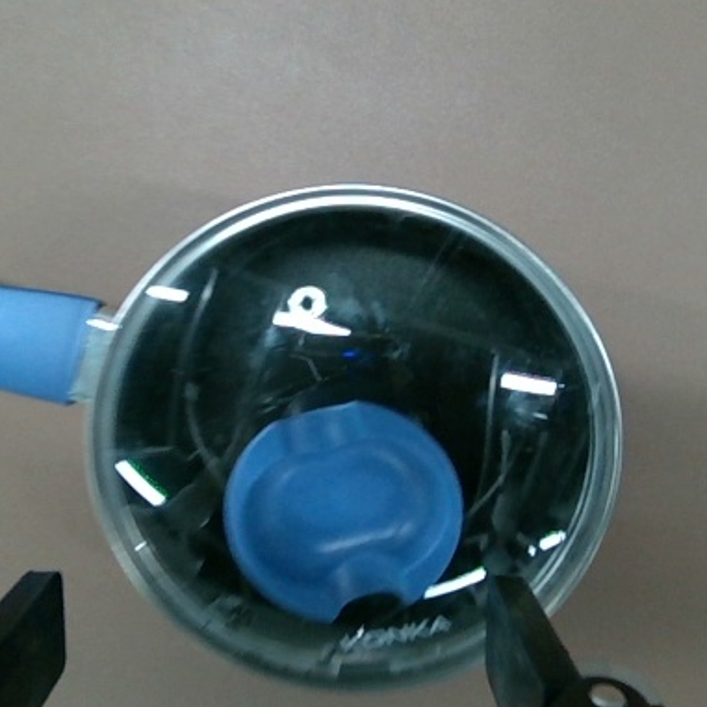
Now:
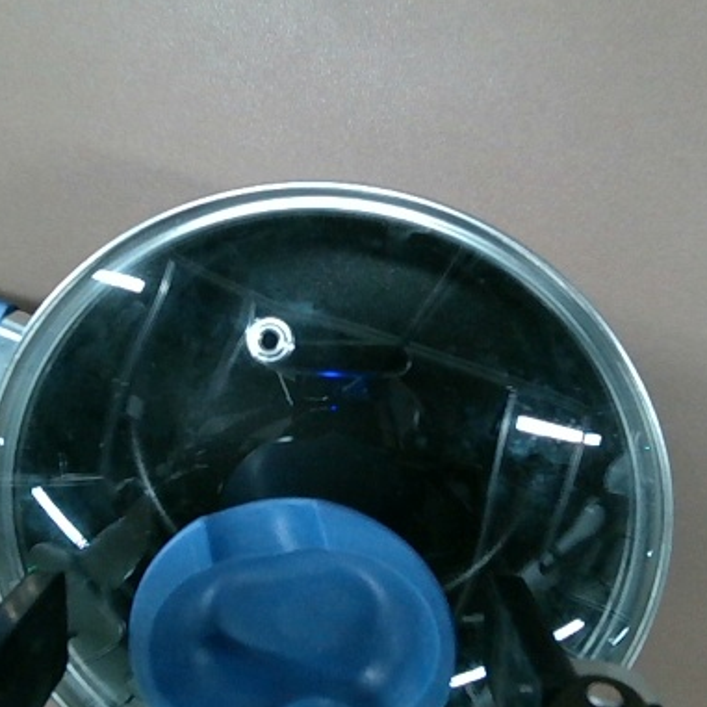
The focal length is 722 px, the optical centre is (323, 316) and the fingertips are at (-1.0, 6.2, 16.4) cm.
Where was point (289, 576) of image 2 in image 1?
[340, 463]
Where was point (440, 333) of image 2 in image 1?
[435, 307]
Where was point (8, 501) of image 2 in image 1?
[108, 467]
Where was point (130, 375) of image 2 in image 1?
[185, 363]
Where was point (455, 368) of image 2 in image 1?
[449, 337]
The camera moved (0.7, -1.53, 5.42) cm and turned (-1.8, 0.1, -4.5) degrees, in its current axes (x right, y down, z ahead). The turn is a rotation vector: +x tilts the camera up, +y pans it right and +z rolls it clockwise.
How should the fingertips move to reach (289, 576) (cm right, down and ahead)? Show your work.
In image 1: (340, 463)
Lens distortion: small
Without the rotation = (340, 463) rotated by (1.8, -0.1, 4.5) degrees = (328, 440)
Disparity in y = 440 - 576 = -136 px
Pixels from centre = 440 - 316 = 124 px
Depth = (focal length · move down - pixels from centre · move ahead) / disparity = (722 · (-1.53) - 124 · 5.42) / (-136) = (-1104.66 - 672.08) / (-136) = -1776.74 / (-136) = 13.1 cm
Right of the camera = (x - centre x) · depth / focal length = (289 - 323) · 13.1 / 722 = -0.6 cm
Down from the camera = (y - centre y) · depth / focal length = (576 - 316) · 13.1 / 722 = 4.7 cm
From the fingertips = (right, down, depth) - fingertips = (-0.6, 4.7, 13.1) - (-1.0, 6.2, 16.4) = (0.4, -1.5, -3.3) cm
If I closed now, would that point be between the fingertips? maybe
